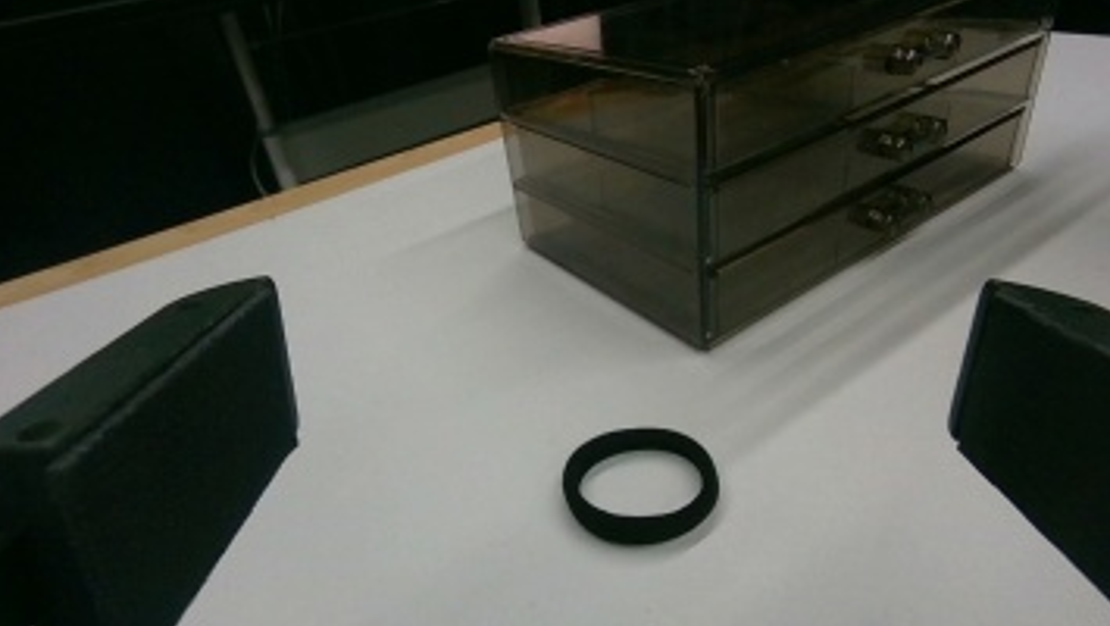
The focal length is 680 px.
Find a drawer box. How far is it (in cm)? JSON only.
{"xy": [730, 107], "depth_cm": 21.8}
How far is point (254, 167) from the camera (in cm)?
172.1
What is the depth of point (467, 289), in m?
0.32
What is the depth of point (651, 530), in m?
0.19
